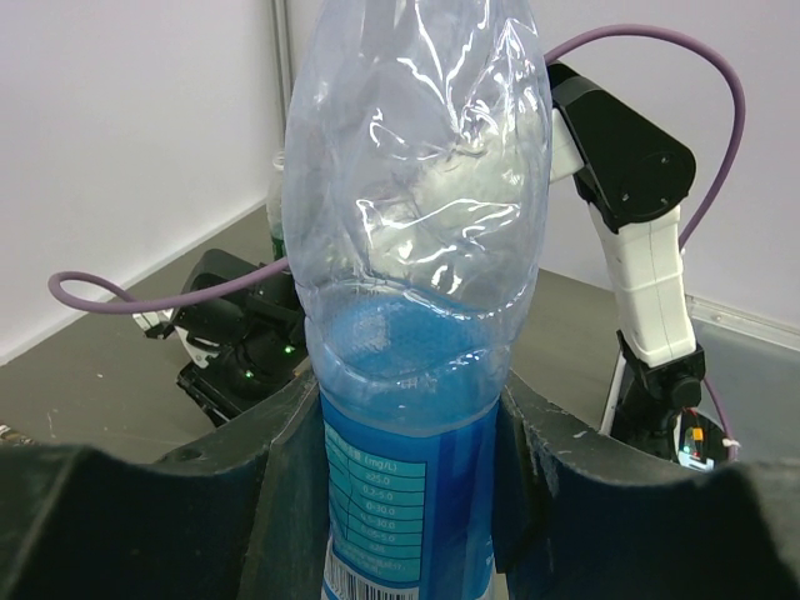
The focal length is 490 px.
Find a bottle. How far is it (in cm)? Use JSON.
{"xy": [418, 174], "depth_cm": 8.7}
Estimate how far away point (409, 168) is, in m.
0.087
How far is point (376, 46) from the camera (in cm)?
8.7
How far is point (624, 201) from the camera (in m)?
0.349
